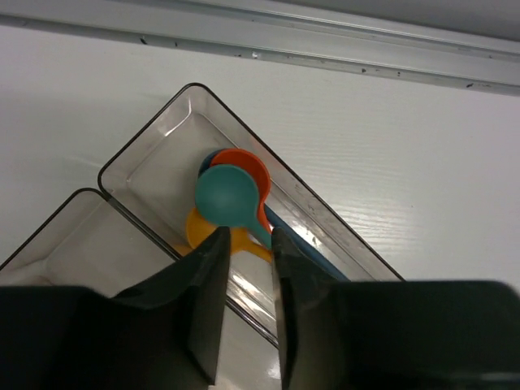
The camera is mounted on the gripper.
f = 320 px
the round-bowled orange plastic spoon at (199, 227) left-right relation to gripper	Left.
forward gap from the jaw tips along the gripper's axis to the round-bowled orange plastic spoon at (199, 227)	3.8 centimetres.
